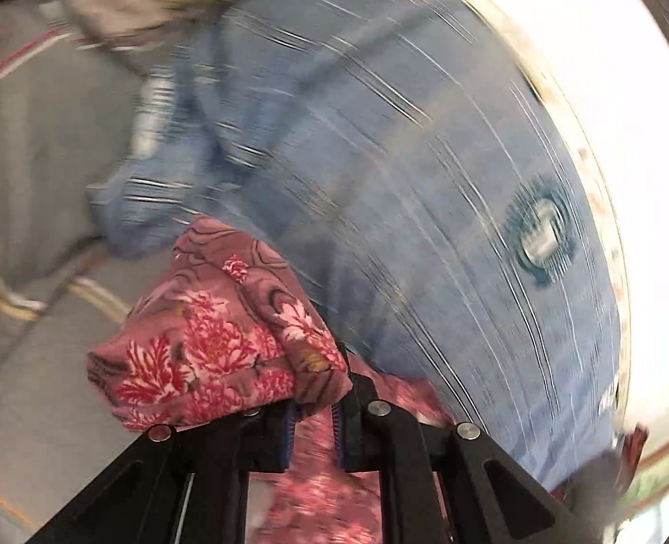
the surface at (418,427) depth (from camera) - 0.06 meters
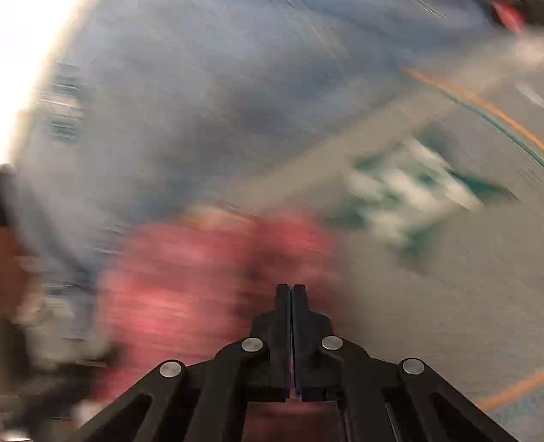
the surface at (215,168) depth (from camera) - 0.35 meters
